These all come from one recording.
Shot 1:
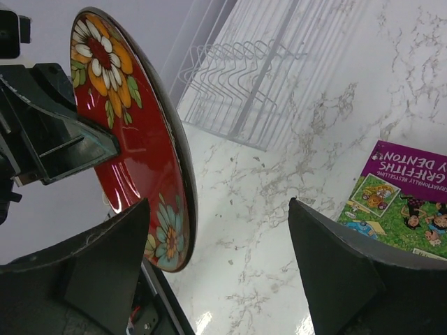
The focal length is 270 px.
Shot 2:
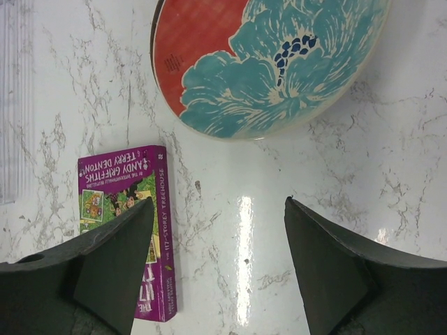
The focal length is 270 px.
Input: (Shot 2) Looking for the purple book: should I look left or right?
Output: left
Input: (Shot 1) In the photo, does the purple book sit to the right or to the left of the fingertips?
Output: right
